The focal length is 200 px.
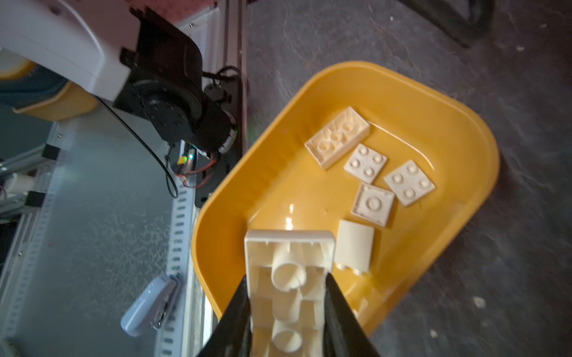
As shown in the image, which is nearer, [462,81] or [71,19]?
[71,19]

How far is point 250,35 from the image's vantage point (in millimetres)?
359

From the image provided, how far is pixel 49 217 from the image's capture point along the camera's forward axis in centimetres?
42.3

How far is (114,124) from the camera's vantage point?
43.3 centimetres

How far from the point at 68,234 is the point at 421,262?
1.842 feet

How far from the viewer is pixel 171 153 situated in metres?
0.317

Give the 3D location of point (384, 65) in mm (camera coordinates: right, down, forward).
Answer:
(127, -125, 249)

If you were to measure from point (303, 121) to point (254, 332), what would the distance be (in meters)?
0.190

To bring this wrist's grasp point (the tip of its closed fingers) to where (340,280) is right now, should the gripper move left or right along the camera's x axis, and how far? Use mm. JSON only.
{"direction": "right", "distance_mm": 58}

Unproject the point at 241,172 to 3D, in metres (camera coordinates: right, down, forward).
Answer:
(-0.042, -0.001, 0.204)

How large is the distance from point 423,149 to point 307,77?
0.563 ft

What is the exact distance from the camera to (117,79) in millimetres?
157

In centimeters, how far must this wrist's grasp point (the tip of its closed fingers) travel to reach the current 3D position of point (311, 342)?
2.3

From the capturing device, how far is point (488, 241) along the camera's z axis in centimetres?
17.0

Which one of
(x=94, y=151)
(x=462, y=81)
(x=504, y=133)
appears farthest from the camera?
(x=94, y=151)

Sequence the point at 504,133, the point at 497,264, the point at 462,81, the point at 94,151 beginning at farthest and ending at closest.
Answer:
1. the point at 94,151
2. the point at 462,81
3. the point at 504,133
4. the point at 497,264

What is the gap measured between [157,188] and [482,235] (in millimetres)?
411

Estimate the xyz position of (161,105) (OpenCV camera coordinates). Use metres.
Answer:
(-0.106, -0.055, 0.176)

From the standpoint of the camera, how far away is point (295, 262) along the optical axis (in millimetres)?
74

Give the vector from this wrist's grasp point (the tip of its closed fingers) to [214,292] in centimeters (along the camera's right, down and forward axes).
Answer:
(-6.0, 5.1, 8.7)

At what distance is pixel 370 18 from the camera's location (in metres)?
0.277

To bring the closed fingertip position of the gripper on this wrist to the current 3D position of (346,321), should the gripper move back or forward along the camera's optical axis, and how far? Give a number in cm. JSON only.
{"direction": "back", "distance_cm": 3.2}

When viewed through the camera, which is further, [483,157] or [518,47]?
[518,47]

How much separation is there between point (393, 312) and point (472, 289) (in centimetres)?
6.5

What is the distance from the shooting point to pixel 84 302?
0.317 metres

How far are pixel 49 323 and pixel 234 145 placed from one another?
1.388 feet

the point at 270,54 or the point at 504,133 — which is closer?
the point at 504,133
